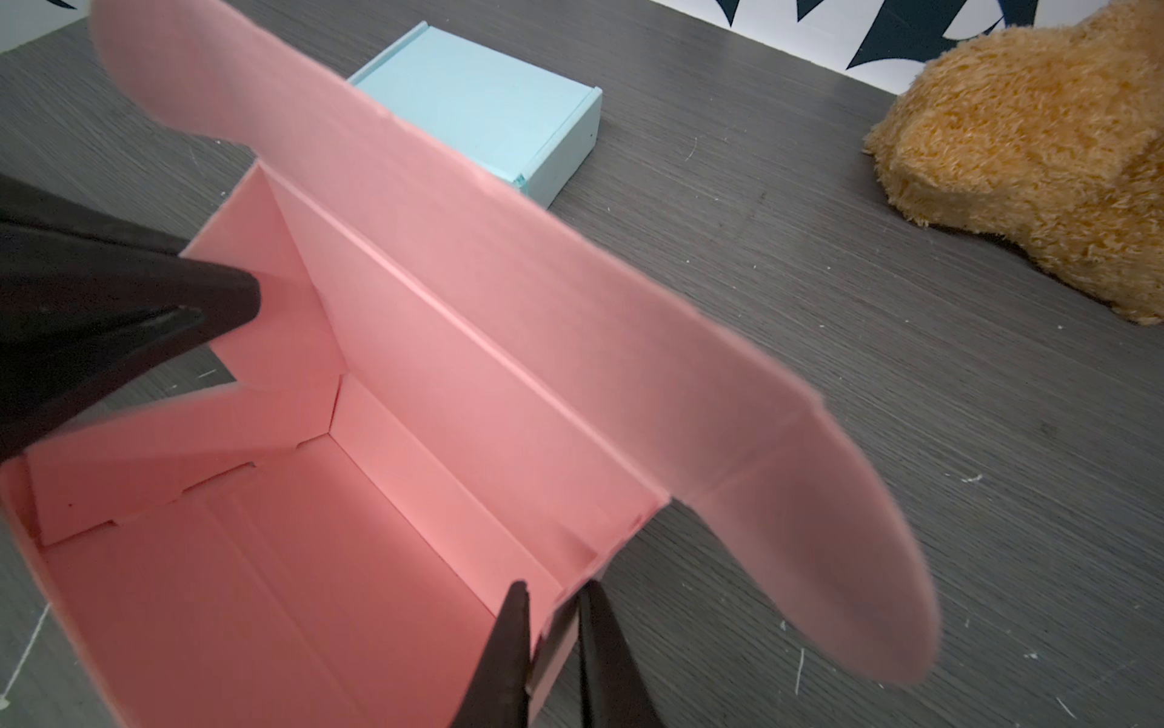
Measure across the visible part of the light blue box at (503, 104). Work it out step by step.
True size ≈ 16.1 cm
Endpoints: (399, 39), (585, 156)
Apparent size = √((585 - 399)² + (156 - 39)²) = 220 px
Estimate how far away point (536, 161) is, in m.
0.249
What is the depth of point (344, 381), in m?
0.190
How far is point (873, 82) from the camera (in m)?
0.397
